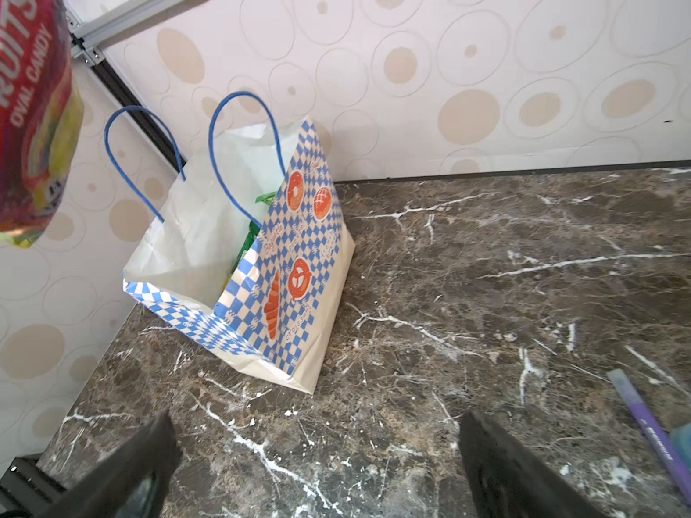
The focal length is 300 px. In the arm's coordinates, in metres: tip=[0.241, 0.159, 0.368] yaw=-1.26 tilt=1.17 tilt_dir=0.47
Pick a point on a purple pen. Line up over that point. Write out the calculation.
Purple pen: pixel (660, 450)
Spot straight below the gripper: (421, 492)
Gap right in the image ≈ 0.247 m
Gap up in the image ≈ 0.030 m
Image right, in the arm's axes = (cos(yaw), sin(yaw)) = (cos(-1.26), sin(-1.26)) = (0.306, -0.952)
Image up, in the arm's axes = (-sin(yaw), cos(yaw)) = (0.952, 0.306)
Move = gap right × image right + gap up × image up = 0.247 × (0.306, -0.952) + 0.030 × (0.952, 0.306) = (0.104, -0.226) m
New position = tip + move = (0.241, 0.159) + (0.104, -0.226) = (0.345, -0.067) m
Length of the move = √(0.104² + (-0.226)²) = 0.249 m
Lined up to begin with (within 0.02 m)? 0.249 ≥ 0.02, so no
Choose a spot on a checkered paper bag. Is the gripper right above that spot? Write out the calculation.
Checkered paper bag: pixel (296, 273)
Spot straight below the gripper: (421, 492)
Gap right in the image ≈ -0.102 m
Gap up in the image ≈ 0.213 m
Image right, in the arm's axes = (cos(yaw), sin(yaw)) = (cos(-1.26), sin(-1.26)) = (0.306, -0.952)
Image up, in the arm's axes = (-sin(yaw), cos(yaw)) = (0.952, 0.306)
Move = gap right × image right + gap up × image up = -0.102 × (0.306, -0.952) + 0.213 × (0.952, 0.306) = (0.172, 0.162) m
New position = tip + move = (0.241, 0.159) + (0.172, 0.162) = (0.413, 0.321) m
Length of the move = √(0.172² + 0.162²) = 0.236 m
Lined up (within 0.02 m)? 0.236 ≥ 0.02, so no
